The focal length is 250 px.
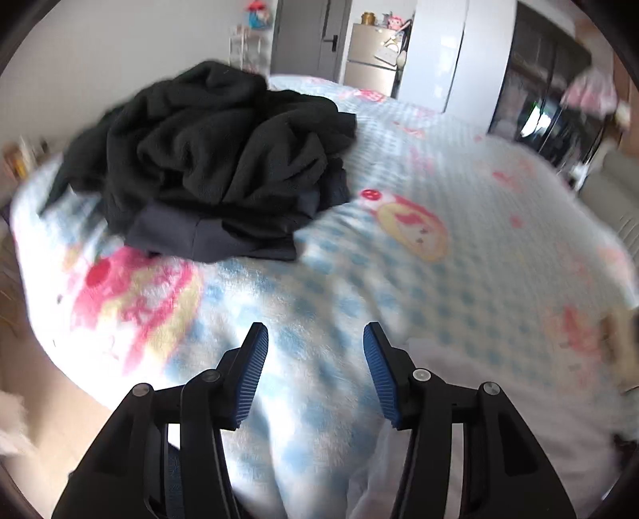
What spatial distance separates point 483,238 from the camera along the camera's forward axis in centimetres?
35.6

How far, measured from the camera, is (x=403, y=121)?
2.537 ft

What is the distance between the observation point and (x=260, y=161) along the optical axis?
0.659 ft

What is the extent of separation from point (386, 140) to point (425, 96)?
1.479 meters

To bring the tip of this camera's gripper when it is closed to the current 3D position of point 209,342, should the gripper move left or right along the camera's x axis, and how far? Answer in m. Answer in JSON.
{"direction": "left", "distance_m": 0.065}

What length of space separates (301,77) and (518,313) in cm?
127.0

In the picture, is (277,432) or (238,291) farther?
(238,291)

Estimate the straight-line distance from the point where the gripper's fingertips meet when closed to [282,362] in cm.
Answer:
3.4

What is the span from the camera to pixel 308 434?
12.0 cm

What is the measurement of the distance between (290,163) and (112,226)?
7.04 inches

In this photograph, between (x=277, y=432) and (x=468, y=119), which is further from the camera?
(x=468, y=119)

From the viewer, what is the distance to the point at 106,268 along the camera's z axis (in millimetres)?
146

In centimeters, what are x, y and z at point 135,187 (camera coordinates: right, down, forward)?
(-13.9, -6.1, 14.8)

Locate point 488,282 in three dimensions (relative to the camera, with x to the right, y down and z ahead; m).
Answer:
(0.239, 0.024, 0.274)

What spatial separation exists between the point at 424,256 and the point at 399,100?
1942 millimetres

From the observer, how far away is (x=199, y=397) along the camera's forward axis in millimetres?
63

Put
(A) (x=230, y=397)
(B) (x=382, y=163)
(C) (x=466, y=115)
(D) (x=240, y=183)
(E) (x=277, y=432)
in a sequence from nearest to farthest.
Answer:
(A) (x=230, y=397) < (E) (x=277, y=432) < (D) (x=240, y=183) < (B) (x=382, y=163) < (C) (x=466, y=115)

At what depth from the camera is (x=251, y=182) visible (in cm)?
20.4

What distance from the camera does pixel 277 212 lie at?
237 mm

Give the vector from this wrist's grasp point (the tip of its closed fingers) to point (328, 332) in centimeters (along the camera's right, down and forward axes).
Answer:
(1.1, 1.3, 3.9)

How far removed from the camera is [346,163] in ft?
1.367

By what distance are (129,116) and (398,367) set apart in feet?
0.785

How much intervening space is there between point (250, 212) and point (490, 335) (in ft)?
0.917

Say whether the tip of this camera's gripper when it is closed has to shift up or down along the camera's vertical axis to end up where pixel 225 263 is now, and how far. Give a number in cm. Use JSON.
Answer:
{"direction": "up", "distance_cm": 3.6}

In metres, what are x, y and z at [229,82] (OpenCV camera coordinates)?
(-0.074, -0.158, 0.162)

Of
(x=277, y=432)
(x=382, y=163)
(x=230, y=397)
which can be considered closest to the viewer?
(x=230, y=397)

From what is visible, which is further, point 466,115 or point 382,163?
point 466,115
